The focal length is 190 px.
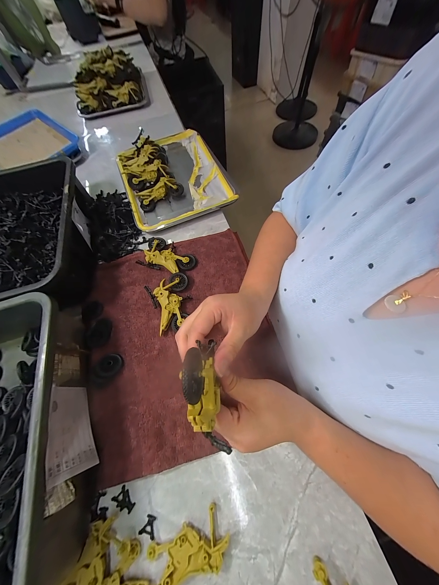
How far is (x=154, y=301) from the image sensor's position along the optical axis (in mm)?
359

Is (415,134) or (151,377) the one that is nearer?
(415,134)

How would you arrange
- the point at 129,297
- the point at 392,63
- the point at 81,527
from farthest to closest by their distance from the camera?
the point at 392,63 > the point at 129,297 > the point at 81,527

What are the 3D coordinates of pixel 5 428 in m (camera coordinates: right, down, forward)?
(-0.295, 0.188, 0.261)

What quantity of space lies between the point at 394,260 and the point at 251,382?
0.562 feet

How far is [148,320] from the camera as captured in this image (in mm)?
356

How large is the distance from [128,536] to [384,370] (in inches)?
14.24

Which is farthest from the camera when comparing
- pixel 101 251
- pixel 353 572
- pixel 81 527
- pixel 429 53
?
pixel 101 251

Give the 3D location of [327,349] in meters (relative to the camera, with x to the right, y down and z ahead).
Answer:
(0.118, 0.062, 0.207)

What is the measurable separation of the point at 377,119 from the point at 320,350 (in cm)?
23.2

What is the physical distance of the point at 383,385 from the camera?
166 mm

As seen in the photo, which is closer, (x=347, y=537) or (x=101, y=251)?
(x=347, y=537)

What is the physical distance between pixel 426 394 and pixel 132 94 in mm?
1074

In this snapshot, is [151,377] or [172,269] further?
[172,269]

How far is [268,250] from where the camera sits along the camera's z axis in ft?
1.001

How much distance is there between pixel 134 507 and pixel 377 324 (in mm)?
372

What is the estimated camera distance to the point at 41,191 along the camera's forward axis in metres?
0.479

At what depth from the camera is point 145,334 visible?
1.130ft

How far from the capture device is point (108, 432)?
28.8 cm

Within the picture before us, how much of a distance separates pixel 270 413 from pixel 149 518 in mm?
238

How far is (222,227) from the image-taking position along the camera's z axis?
449mm

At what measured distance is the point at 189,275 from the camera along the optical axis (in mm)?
388

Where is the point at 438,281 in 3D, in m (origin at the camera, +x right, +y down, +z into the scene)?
(0.161, -0.008, 0.139)
